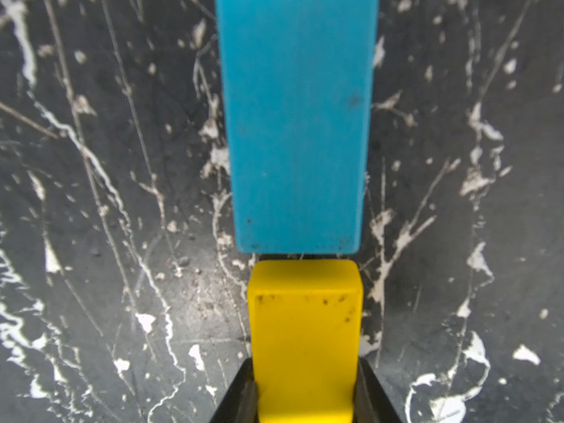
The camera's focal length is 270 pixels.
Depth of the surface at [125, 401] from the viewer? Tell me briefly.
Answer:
From the viewpoint of this photo, the surface at [125, 401] is 0.108m away.
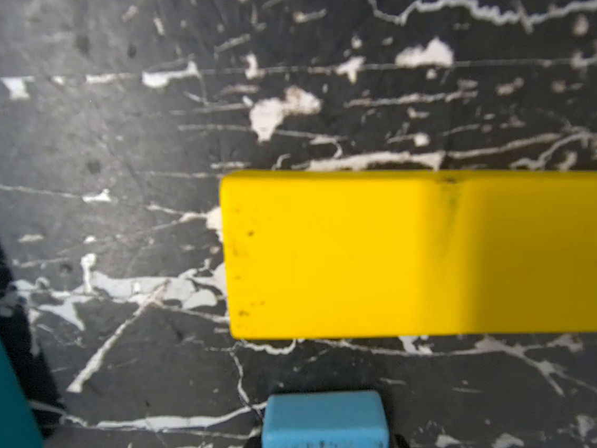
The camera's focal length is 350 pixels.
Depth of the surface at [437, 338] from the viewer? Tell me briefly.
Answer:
From the viewpoint of this photo, the surface at [437, 338] is 0.084m away.
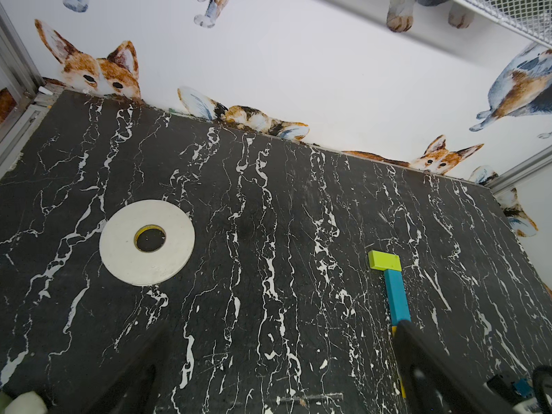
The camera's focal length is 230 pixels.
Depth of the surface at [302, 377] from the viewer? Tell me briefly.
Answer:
From the viewpoint of this photo, the surface at [302, 377] is 0.320m away.
